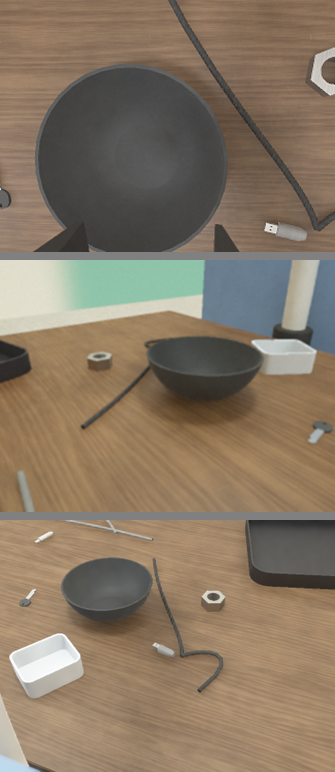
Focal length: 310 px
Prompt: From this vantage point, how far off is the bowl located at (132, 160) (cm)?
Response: 31.9 cm

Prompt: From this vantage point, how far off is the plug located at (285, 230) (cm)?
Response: 28.2 cm

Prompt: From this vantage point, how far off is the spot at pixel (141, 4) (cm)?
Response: 31.8 cm

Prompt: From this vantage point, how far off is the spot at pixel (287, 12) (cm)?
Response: 29.1 cm

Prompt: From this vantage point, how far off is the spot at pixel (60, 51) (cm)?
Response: 33.6 cm

